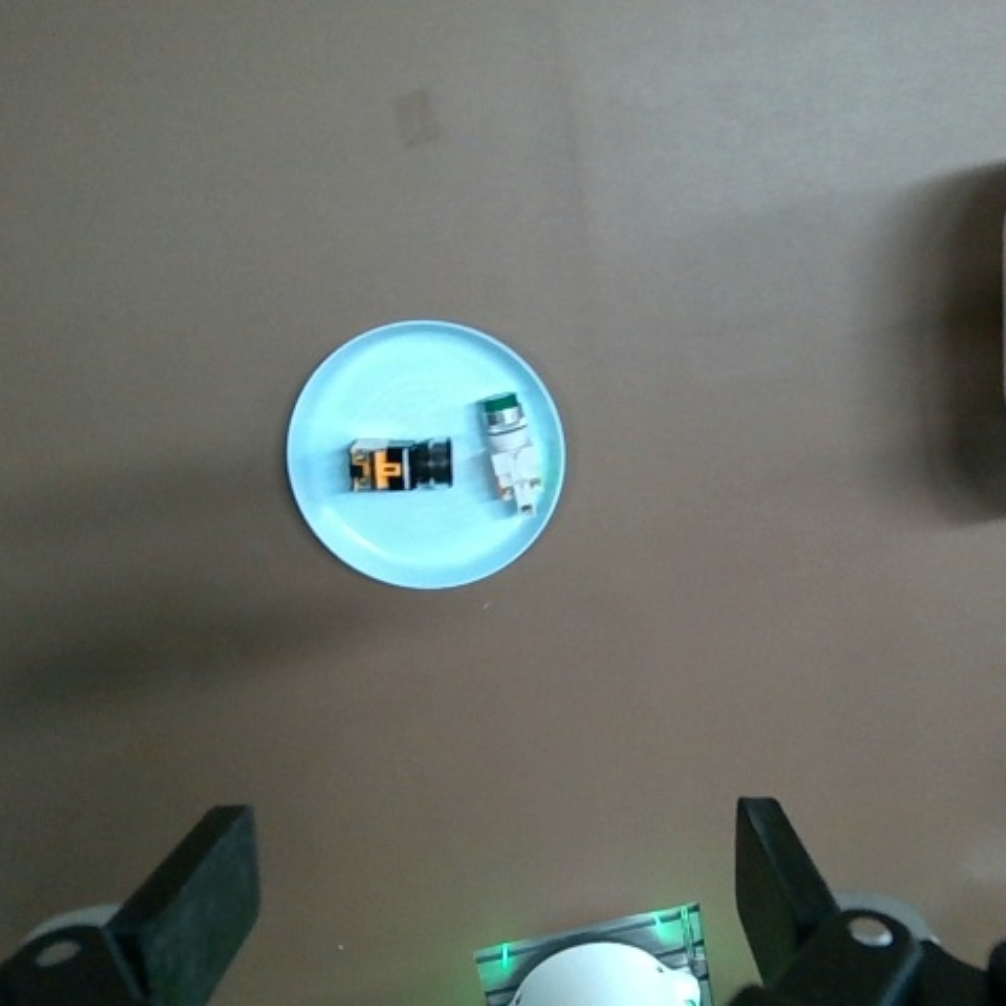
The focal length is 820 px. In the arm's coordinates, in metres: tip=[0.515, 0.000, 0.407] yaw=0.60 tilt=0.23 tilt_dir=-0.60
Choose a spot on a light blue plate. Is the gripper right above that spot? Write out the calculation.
Light blue plate: pixel (409, 378)
Going straight down, the gripper lands at: (485, 426)
Offset right in the picture ~ -0.049 m
Offset up in the picture ~ 0.033 m
Picture right, in the arm's axes = (cos(yaw), sin(yaw)) = (cos(0.60), sin(0.60)) = (0.825, 0.565)
Picture up, in the arm's axes = (-sin(yaw), cos(yaw)) = (-0.565, 0.825)
Move = offset right * picture right + offset up * picture up = -0.049 * (0.825, 0.565) + 0.033 * (-0.565, 0.825) = (-0.059, 0.000) m
New position = tip + move = (0.515, 0.000) + (-0.059, 0.000) = (0.456, 0.000) m
Distance to move = sqrt((-0.059)**2 + 0.000**2) = 0.059 m
Lined up (within 0.02 m)? 0.059 >= 0.02, so no
